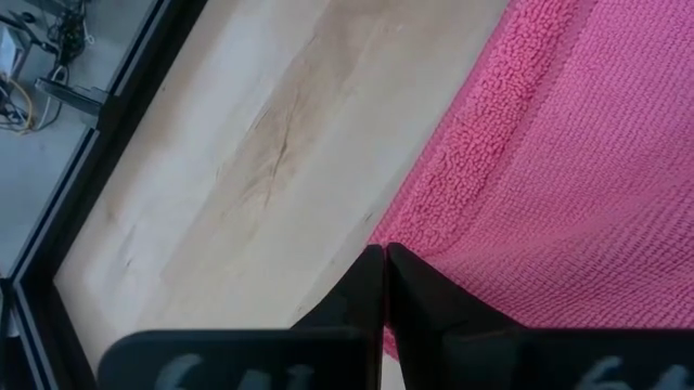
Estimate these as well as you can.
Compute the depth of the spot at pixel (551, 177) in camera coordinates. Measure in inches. 4.6 inches or so.
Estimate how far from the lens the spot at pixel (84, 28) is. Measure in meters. It's about 2.187 meters away.
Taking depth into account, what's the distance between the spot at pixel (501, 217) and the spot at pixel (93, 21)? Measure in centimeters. Close to 282.2 centimeters.
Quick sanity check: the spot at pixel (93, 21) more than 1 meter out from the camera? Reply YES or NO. YES.
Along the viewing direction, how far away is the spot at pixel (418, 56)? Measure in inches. Approximately 6.0 inches.
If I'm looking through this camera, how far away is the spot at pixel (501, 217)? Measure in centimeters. That's 12.1 centimeters.
